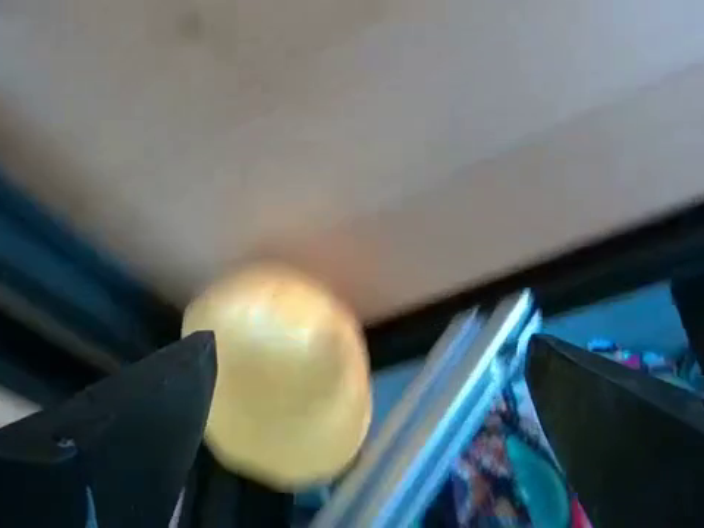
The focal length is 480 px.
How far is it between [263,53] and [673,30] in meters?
0.089

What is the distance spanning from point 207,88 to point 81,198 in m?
0.058

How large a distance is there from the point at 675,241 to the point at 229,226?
135mm

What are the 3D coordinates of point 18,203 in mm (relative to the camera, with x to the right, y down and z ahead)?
(-99, -18, 133)

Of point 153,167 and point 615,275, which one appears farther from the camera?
point 615,275

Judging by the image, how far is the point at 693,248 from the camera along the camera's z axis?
149mm

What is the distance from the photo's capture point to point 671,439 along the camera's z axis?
6.7 centimetres

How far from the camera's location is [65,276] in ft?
0.468

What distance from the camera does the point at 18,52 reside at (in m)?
0.106

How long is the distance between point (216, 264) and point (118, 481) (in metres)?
0.101

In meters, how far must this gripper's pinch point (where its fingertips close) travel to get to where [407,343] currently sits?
0.081

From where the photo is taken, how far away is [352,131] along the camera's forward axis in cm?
12.4

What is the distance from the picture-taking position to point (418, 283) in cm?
16.8

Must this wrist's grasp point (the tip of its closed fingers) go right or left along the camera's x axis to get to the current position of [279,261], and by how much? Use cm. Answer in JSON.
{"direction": "left", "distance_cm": 2.6}

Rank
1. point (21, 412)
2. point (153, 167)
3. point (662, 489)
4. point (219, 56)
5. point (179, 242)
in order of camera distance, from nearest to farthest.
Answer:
point (662, 489)
point (219, 56)
point (153, 167)
point (179, 242)
point (21, 412)

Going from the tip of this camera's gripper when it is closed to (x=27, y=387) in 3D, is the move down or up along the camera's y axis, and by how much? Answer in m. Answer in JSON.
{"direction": "down", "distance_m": 0.029}

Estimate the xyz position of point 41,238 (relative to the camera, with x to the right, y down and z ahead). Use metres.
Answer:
(-0.095, -0.008, 0.137)

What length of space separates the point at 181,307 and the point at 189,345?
0.092m

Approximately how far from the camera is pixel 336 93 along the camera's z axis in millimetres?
116

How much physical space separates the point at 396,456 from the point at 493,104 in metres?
0.114

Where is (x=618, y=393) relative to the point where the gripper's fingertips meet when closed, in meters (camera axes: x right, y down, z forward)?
(0.040, 0.000, -0.034)

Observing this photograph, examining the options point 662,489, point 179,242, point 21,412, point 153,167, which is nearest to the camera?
point 662,489

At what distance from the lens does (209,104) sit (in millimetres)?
117

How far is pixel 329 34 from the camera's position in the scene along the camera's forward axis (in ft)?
0.347

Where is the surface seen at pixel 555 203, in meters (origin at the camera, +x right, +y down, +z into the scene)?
(0.058, -0.017, 0.142)

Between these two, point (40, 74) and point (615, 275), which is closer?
point (40, 74)

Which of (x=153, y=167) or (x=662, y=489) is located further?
(x=153, y=167)
